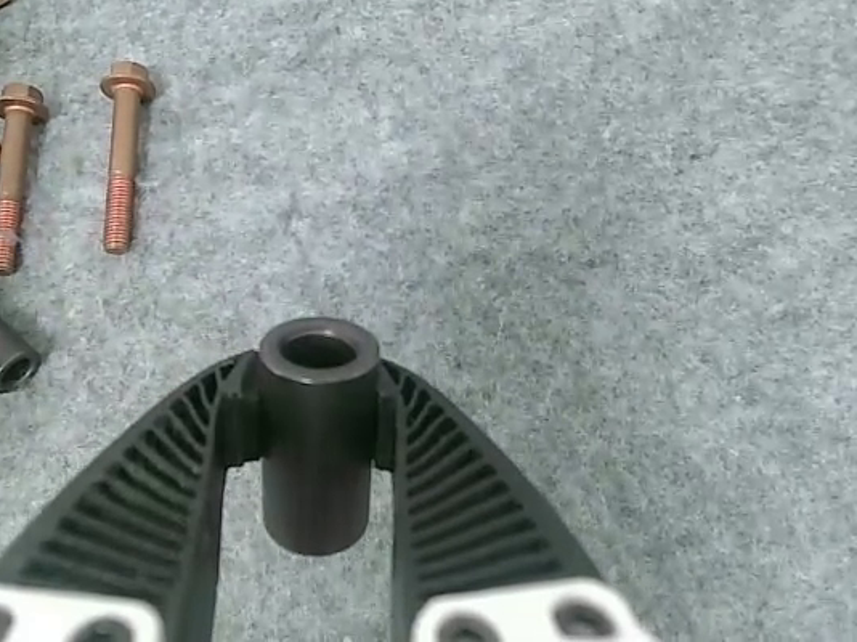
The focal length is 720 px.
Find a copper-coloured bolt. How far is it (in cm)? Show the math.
Location: (127, 84)
Opposite edges: (128, 61), (128, 247)
Span in the image = 247 − 61 = 186 px
Physical span ≈ 7.3 cm
Depth = focal length × physical span ÷ span in the image = 720 × 7.3 ÷ 186 = 28.3 cm
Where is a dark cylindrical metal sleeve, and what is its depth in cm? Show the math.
Location: (302, 506)
Opposite edges: (316, 318), (316, 554)
Span in the image = 554 − 318 = 236 px
Physical span ≈ 4.3 cm
Depth = focal length × physical span ÷ span in the image = 720 × 4.3 ÷ 236 = 13.1 cm
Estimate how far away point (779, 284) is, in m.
0.238
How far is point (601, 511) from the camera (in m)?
0.217
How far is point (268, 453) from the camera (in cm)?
12.7
